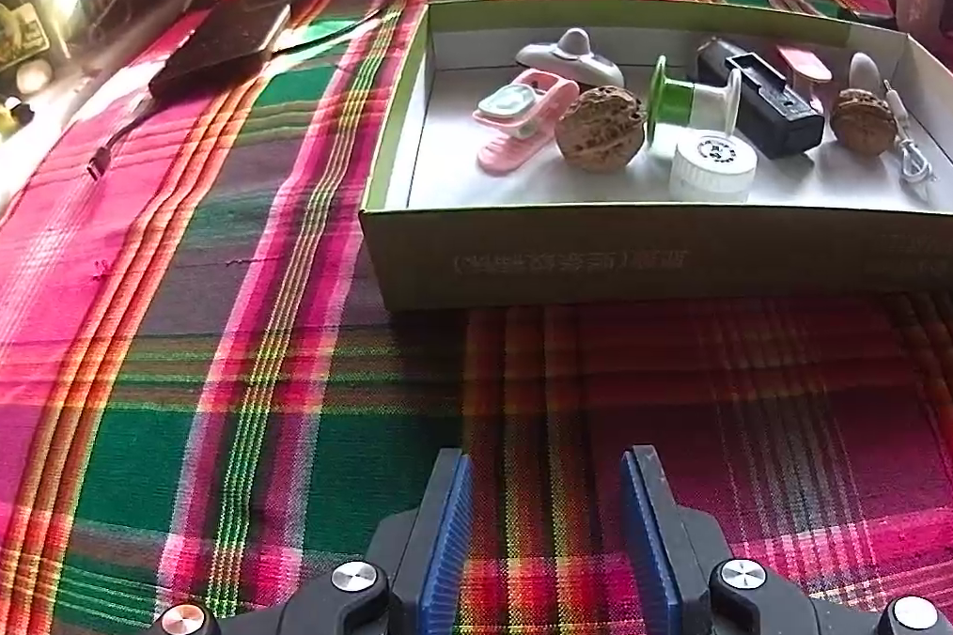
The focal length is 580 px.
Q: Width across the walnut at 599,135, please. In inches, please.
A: 1.1 inches or so.
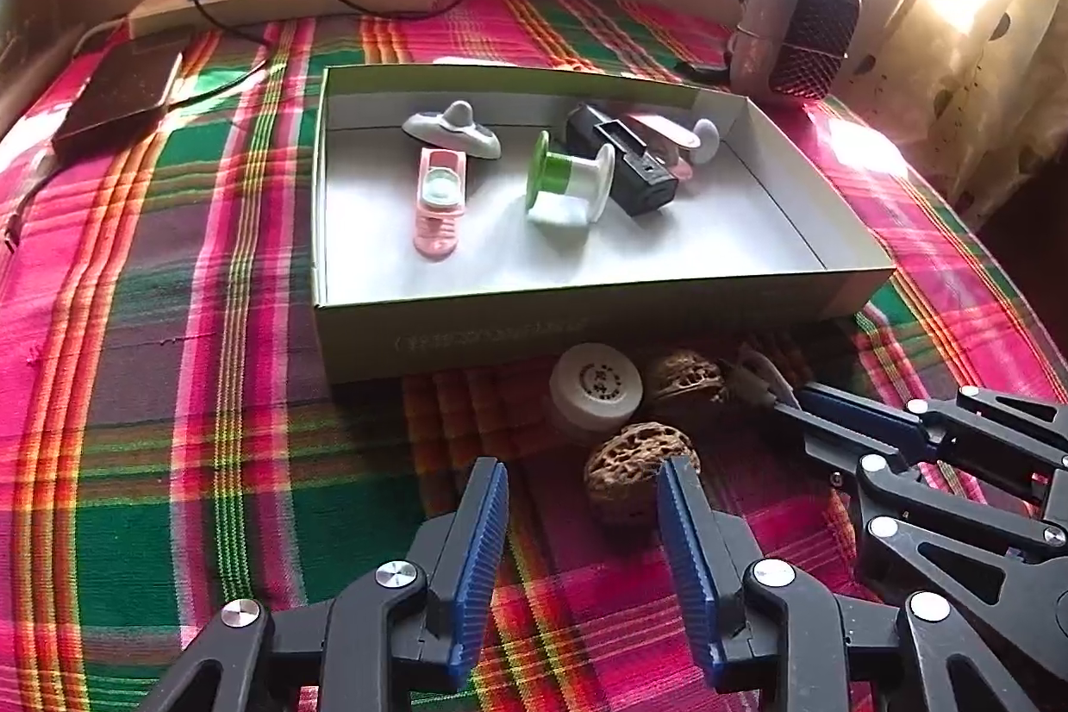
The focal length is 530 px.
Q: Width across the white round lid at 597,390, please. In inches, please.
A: 1.0 inches or so.
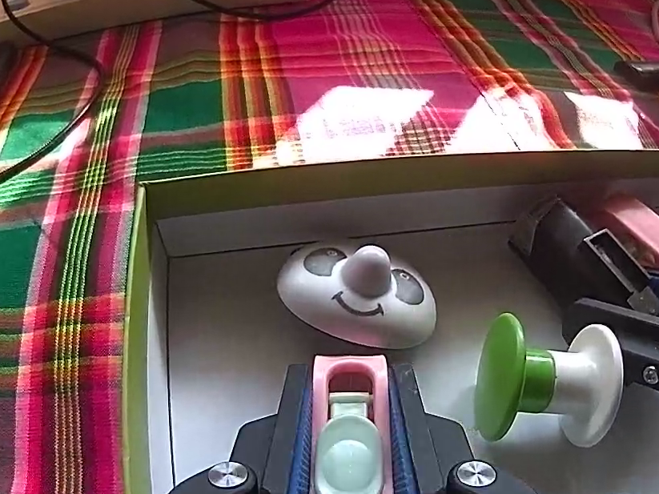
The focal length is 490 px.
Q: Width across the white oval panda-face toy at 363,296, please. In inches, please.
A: 1.0 inches or so.
